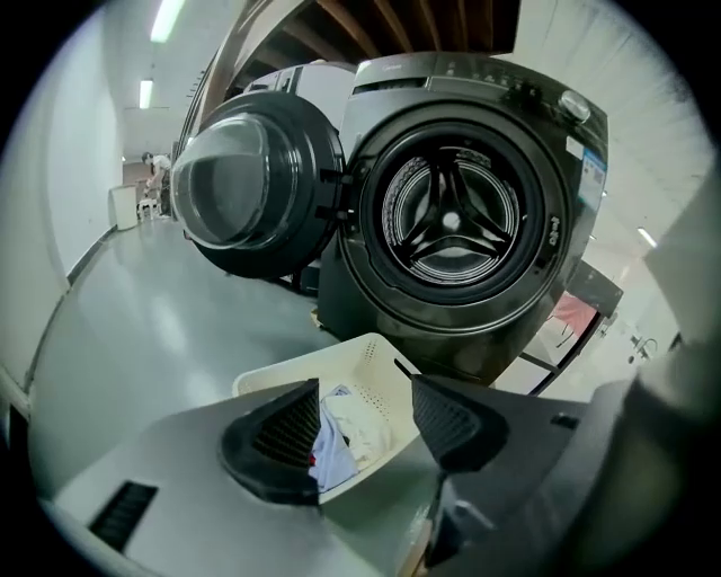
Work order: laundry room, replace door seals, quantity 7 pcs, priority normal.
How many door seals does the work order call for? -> The work order calls for 7 pcs.
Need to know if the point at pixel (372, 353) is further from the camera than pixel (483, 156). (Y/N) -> Y
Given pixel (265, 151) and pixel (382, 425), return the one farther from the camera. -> Pixel (382, 425)
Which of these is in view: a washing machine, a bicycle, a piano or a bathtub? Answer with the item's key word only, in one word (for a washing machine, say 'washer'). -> Washer
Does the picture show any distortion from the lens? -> Yes, it has a strong fisheye look, with curved lines and dark rounded corners.
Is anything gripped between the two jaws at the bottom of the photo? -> No, the jaws are open and don't appear to be gripping anything.
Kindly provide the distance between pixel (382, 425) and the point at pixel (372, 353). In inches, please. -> Around 7.1in
